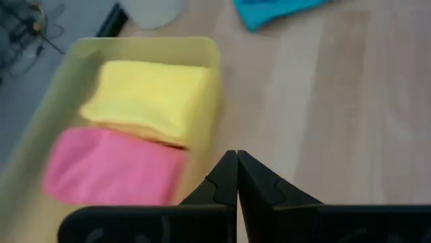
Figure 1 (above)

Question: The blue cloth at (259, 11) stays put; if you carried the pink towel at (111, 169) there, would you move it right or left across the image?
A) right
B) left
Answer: A

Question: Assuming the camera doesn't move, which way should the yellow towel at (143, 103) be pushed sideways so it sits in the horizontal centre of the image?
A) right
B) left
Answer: A

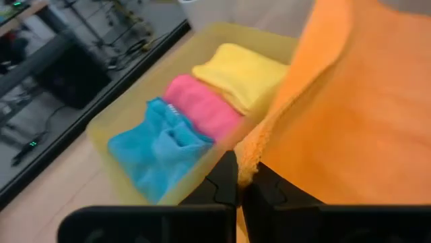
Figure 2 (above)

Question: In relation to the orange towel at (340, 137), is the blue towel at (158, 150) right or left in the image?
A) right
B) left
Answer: B

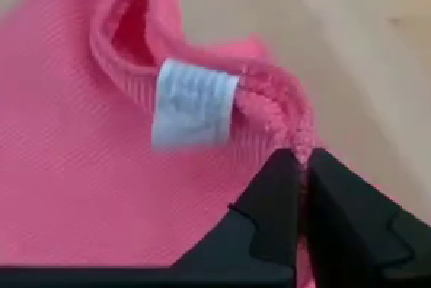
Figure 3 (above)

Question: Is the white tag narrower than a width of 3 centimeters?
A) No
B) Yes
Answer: B

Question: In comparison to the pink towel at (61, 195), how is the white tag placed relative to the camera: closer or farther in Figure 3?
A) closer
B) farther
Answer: A

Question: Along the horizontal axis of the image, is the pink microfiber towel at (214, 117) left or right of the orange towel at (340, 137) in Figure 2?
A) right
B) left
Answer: B

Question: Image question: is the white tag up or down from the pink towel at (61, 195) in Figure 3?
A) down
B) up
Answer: B

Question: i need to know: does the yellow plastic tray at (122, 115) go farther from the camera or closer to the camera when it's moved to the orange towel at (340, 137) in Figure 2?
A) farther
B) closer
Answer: B

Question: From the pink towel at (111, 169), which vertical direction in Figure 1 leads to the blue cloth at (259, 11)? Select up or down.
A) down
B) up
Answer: B

